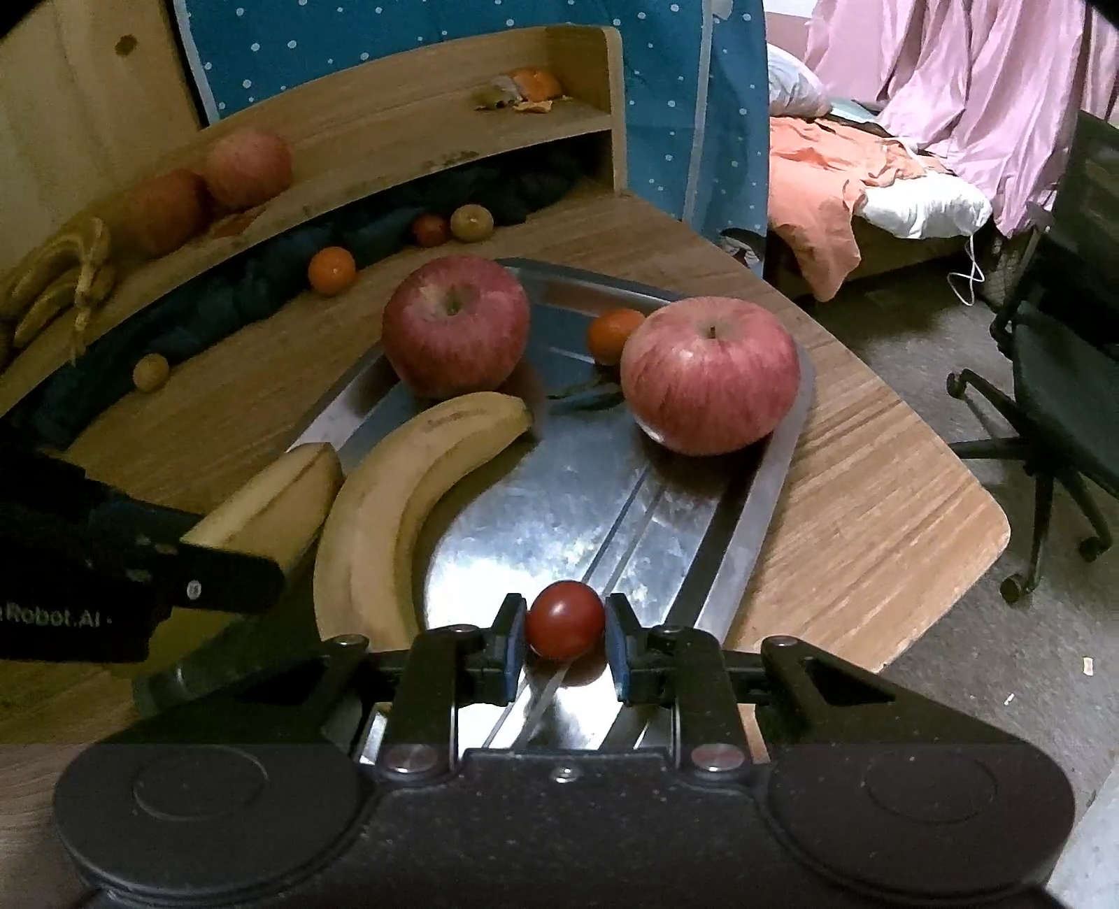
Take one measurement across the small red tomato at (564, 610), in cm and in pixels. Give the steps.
True span ~ 2.4 cm
Endpoints: (564, 580), (564, 664)
Span in the image = 664 - 580 = 84 px
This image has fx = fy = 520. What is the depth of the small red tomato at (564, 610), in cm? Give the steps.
Distance from the camera = focal length * true span / span in the image = 520 * 2.4 / 84 = 14.9 cm
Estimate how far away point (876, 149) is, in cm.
122.8
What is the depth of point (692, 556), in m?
0.19
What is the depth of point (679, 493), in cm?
20.6
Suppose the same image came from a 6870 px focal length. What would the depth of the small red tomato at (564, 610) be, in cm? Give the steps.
Distance from the camera = focal length * true span / span in the image = 6870 * 2.4 / 84 = 196.3 cm
